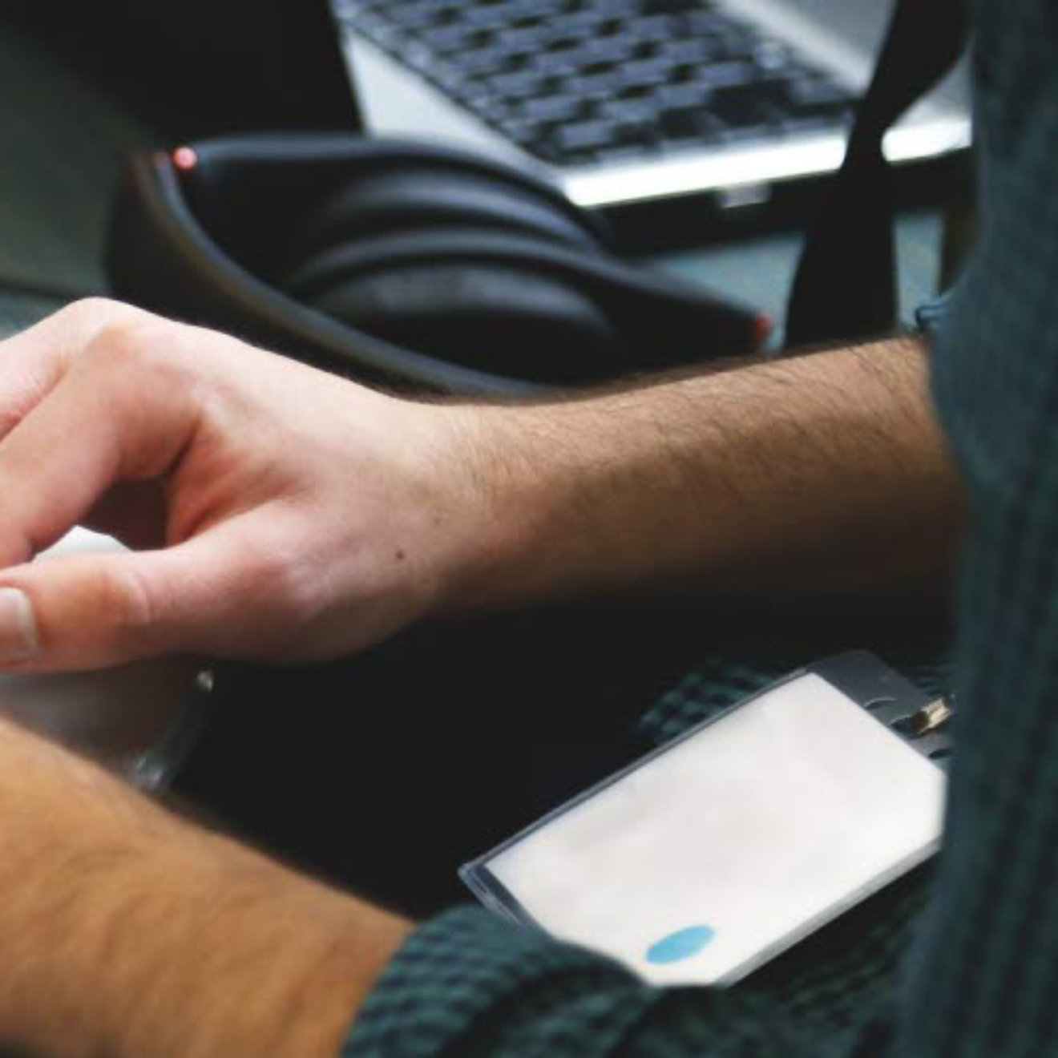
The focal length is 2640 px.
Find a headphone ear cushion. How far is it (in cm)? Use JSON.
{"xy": [482, 320], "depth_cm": 80.2}
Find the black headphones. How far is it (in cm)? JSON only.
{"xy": [404, 265], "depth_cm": 81.2}
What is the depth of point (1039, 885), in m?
0.425
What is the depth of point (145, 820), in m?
0.549
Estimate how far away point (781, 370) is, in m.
0.680
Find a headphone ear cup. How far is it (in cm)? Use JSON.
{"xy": [433, 211], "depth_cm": 83.2}
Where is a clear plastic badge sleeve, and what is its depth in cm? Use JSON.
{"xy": [740, 829], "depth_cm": 56.0}
